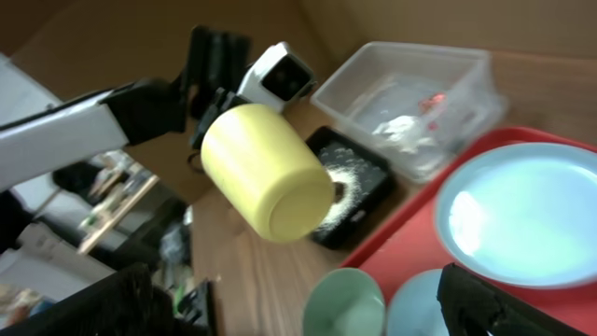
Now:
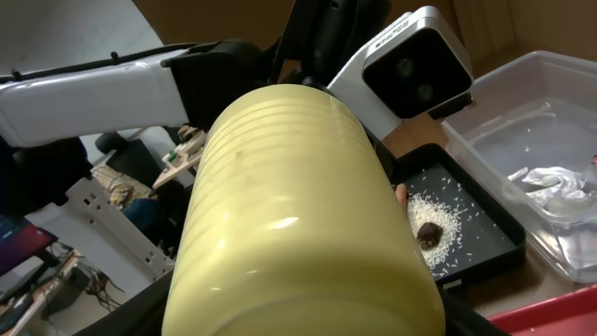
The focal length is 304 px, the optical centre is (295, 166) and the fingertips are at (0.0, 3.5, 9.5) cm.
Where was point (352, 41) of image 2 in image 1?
[236, 65]
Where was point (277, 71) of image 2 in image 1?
[186, 93]
